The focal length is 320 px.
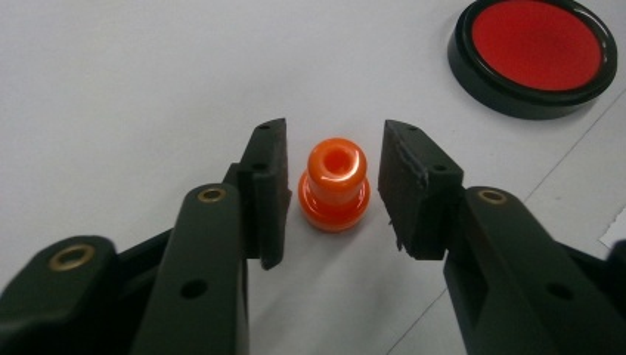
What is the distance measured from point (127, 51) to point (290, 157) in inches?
4.00

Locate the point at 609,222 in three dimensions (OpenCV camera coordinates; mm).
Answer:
(113, 17, 121)

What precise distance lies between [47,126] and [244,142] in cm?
8.9

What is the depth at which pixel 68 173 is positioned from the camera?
0.131 meters

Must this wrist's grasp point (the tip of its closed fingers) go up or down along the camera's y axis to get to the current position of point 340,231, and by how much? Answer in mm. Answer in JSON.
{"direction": "down", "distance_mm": 24}

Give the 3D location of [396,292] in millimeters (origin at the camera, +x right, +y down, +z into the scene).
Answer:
(29, 40, 112)

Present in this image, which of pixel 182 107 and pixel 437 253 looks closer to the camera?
pixel 437 253

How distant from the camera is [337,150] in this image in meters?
0.096

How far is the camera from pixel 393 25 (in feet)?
0.534

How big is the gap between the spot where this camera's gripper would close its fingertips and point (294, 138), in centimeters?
3.4

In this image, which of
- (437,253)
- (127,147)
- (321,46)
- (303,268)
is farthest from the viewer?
(321,46)

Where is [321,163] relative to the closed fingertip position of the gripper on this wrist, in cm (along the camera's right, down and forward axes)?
(-0.2, 0.0, -1.3)

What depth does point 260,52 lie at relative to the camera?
0.513 feet

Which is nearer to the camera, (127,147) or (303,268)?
(303,268)

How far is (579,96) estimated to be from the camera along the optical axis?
130 mm

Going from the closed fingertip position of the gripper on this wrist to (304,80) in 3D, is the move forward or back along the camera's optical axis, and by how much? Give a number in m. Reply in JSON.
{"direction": "forward", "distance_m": 0.042}

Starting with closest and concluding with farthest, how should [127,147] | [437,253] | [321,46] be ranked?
[437,253], [127,147], [321,46]

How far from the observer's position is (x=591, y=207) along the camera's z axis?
12.4 cm

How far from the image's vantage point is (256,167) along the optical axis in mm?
77

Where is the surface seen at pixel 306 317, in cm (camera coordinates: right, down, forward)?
(-0.2, 4.8, 10.9)

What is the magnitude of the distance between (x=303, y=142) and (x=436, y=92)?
2.60 inches

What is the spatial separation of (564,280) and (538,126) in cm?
11.4

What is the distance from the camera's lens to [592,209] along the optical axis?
0.124 m

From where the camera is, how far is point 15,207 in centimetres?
12.6

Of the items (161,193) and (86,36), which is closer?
(161,193)

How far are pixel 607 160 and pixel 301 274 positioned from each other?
134mm

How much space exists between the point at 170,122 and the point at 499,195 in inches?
5.08
